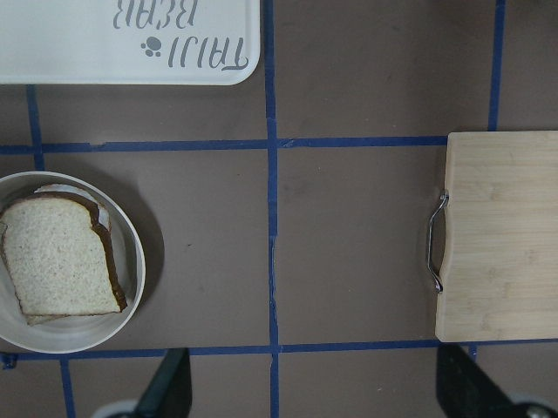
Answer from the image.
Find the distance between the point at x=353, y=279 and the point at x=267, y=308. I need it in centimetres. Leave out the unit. 10.5
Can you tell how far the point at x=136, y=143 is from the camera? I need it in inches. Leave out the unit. 16.8
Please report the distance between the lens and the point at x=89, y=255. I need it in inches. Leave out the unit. 15.8
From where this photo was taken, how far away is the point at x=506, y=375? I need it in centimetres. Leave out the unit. 49.3
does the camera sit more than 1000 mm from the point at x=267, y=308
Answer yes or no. No.
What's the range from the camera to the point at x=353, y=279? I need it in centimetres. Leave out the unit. 46.4
